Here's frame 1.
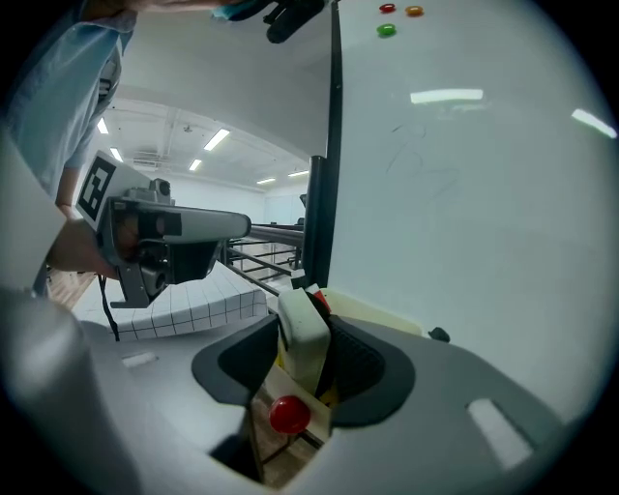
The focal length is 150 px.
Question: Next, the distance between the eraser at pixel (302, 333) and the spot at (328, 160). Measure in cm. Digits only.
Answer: 18.5

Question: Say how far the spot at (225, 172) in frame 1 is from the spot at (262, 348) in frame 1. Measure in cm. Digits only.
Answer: 548.7

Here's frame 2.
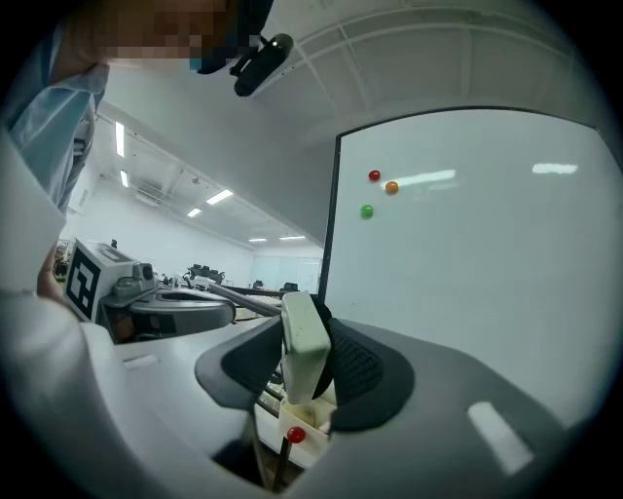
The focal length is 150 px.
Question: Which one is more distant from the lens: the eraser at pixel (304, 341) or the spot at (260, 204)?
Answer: spot at (260, 204)

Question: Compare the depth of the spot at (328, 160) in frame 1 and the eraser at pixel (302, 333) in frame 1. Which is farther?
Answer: spot at (328, 160) in frame 1

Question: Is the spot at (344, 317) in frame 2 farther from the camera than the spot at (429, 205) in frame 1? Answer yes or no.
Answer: Yes

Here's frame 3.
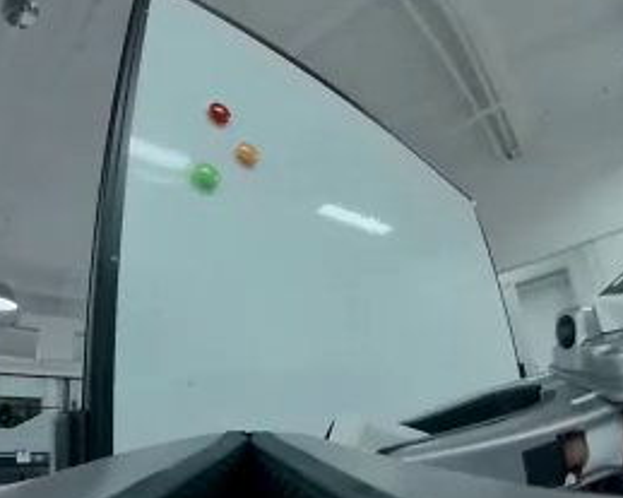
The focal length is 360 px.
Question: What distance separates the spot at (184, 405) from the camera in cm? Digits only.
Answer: 25.7

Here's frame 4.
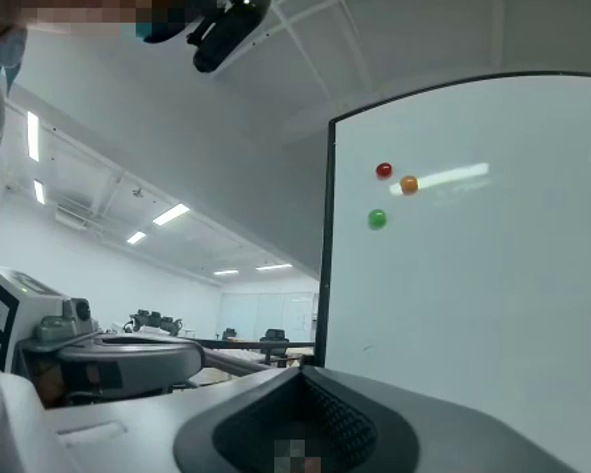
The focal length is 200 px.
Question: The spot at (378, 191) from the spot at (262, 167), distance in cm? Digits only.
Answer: 224.4

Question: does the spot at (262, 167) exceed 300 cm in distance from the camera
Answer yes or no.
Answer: No

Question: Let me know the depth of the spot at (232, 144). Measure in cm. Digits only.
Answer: 206.7

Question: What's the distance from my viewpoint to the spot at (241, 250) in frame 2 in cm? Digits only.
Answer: 527.8

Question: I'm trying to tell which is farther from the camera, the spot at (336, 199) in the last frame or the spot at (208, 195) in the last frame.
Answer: spot at (208, 195) in the last frame

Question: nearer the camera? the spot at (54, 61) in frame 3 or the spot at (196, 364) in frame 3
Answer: spot at (196, 364) in frame 3

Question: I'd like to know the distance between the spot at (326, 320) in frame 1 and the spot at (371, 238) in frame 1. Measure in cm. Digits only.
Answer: 9.4

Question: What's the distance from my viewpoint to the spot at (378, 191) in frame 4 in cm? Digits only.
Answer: 34.6

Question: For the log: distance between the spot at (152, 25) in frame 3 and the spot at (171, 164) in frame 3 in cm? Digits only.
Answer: 21.8

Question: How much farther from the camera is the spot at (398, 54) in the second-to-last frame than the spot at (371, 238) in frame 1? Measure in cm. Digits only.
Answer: 258.9

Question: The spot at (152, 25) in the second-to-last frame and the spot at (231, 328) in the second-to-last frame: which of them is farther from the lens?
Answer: spot at (152, 25) in the second-to-last frame

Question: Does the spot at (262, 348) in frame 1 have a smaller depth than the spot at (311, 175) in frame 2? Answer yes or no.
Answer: Yes

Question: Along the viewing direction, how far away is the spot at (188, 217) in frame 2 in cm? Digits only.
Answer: 400.4

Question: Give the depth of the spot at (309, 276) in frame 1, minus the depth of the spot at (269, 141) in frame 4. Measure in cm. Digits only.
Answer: -226.4

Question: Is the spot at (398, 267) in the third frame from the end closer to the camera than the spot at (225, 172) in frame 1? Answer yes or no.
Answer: Yes

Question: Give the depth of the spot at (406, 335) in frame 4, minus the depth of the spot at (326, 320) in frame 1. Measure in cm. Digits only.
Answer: 12.3

